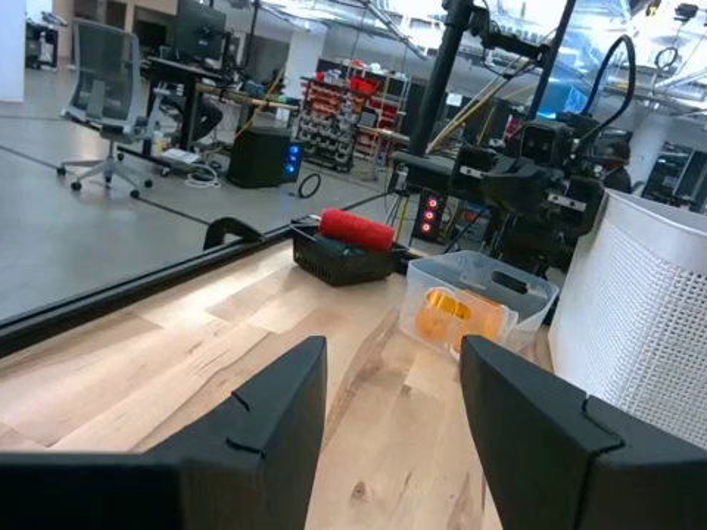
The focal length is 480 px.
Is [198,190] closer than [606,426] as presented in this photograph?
No

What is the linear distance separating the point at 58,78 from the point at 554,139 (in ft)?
24.12

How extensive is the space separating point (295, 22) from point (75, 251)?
11.771 ft

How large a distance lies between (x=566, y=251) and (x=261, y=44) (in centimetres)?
498.4

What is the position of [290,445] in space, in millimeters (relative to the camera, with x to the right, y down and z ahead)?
(-9, 26, 69)

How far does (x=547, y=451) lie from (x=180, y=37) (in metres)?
4.60

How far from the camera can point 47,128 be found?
4.71 meters

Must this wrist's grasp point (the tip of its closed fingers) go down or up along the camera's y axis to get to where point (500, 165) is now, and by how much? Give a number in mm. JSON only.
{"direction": "up", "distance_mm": 136}

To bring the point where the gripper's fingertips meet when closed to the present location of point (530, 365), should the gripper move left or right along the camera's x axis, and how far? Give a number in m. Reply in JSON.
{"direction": "right", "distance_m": 0.022}

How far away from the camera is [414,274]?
0.57 meters

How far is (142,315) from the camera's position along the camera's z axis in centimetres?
45.0

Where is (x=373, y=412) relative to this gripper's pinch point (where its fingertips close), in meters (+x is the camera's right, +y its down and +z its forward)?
(0.006, 0.105, 0.293)

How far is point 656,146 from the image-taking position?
4.86 metres

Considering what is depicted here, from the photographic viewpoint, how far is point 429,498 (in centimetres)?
32.4

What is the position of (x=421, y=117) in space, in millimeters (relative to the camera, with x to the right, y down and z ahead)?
(175, -380, 1226)

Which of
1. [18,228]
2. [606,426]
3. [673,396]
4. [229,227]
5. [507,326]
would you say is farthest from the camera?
[18,228]

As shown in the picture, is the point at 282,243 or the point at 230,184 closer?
the point at 282,243

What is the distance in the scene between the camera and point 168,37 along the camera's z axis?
156.63 inches

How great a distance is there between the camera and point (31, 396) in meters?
0.32

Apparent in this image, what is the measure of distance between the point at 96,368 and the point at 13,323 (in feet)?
0.25

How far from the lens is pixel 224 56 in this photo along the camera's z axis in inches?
166.00

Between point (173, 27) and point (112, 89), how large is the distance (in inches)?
38.14

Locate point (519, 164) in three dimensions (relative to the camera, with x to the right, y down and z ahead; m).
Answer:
(0.191, -0.117, 0.551)

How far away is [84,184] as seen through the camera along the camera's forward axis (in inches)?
138.96

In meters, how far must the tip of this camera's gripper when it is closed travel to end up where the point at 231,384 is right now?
0.31

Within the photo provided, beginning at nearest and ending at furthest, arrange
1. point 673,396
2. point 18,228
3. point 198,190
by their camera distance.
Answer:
point 673,396, point 18,228, point 198,190

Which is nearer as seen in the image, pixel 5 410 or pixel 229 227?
pixel 5 410
